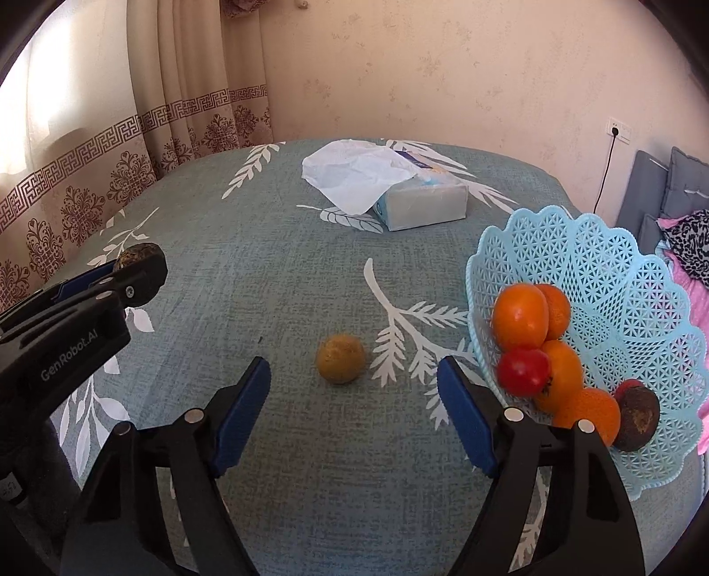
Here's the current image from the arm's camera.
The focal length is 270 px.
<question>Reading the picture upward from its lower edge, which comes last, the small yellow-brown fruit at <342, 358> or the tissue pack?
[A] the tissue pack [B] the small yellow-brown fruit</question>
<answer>[A]</answer>
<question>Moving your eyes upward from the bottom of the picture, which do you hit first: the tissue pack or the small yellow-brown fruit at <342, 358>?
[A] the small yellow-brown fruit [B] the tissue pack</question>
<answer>[A]</answer>
